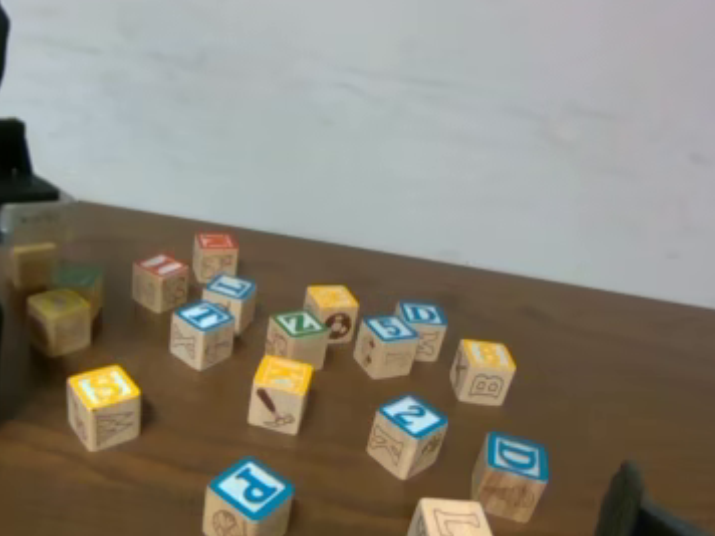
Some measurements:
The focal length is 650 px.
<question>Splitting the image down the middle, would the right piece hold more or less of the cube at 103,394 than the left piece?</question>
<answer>less</answer>
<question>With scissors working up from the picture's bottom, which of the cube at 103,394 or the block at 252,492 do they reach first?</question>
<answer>the block</answer>
